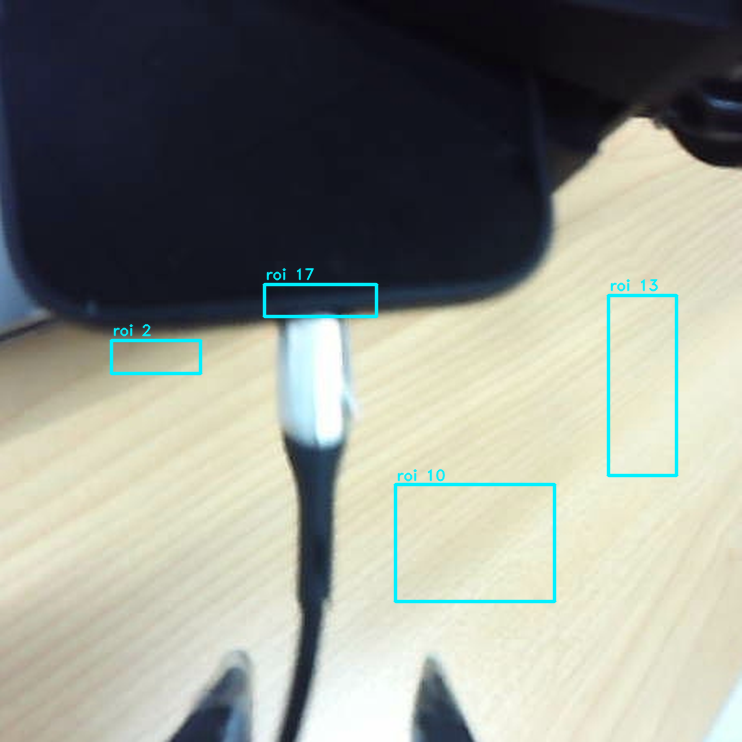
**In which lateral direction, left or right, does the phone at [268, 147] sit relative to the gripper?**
Left.

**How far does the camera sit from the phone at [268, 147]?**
11.0 cm.

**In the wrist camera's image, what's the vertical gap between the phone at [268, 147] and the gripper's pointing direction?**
5.8 cm up.

